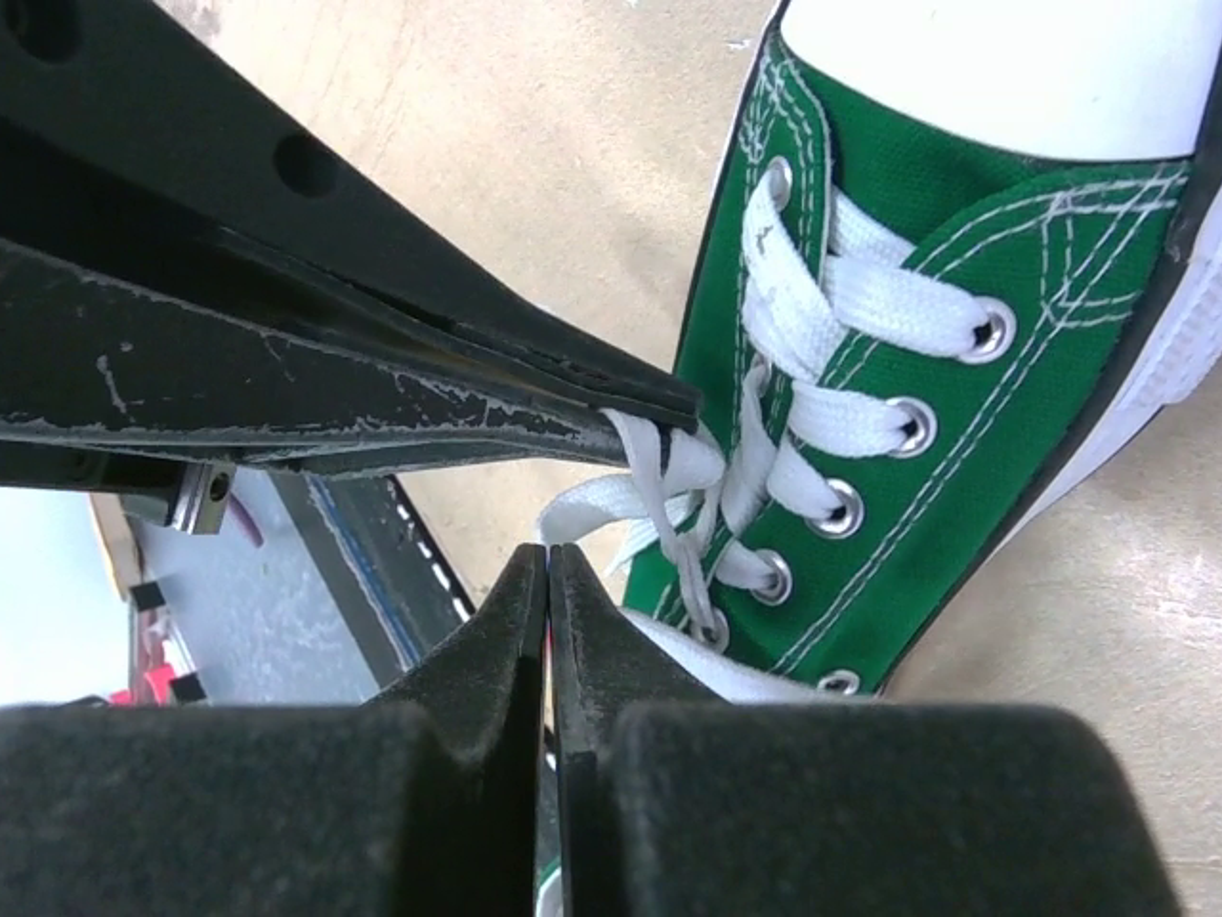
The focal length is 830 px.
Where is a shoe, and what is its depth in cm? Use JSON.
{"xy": [1026, 172], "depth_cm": 10.9}
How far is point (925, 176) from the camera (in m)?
0.119
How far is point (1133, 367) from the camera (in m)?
0.115
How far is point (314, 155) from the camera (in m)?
0.109
